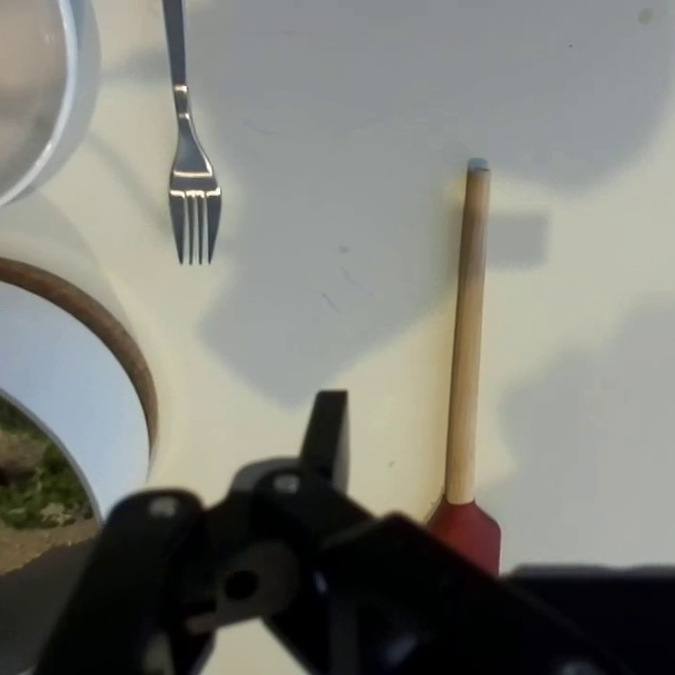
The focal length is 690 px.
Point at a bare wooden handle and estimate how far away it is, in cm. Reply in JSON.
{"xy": [471, 273], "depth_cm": 40.2}
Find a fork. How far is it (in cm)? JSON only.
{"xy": [196, 198], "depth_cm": 37.5}
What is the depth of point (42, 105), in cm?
33.9
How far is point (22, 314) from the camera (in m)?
0.333
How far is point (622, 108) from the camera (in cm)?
38.3
